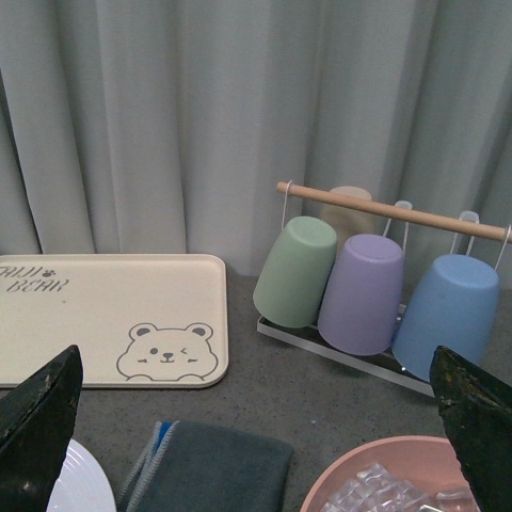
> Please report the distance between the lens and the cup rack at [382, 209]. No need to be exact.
485 millimetres
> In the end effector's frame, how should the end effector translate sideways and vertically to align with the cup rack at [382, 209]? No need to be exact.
Right 185 millimetres and down 122 millimetres
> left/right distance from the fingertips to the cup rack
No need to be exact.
Right 185 millimetres
